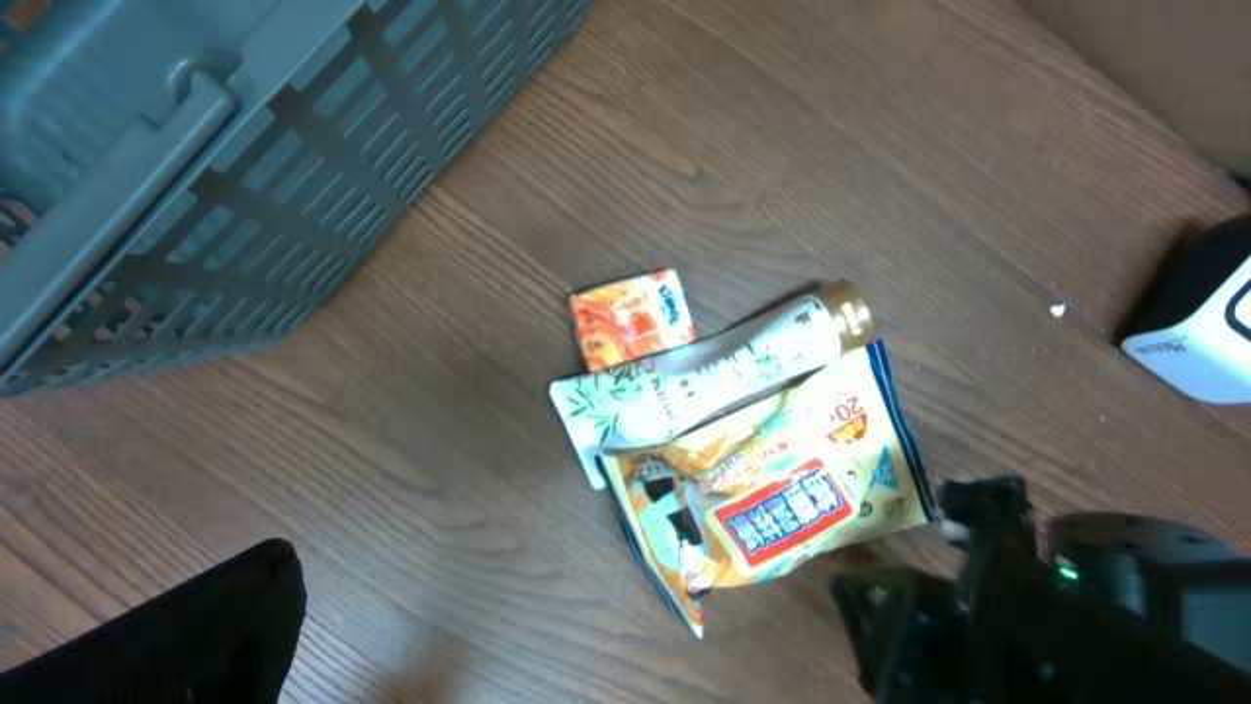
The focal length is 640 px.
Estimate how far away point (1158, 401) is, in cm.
47.9
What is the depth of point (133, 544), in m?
0.41
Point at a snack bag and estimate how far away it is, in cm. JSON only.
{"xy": [788, 482], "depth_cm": 42.0}
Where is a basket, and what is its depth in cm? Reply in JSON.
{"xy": [231, 130], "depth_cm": 19.3}
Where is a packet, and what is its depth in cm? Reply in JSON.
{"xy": [632, 313], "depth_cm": 41.7}
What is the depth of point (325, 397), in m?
0.43
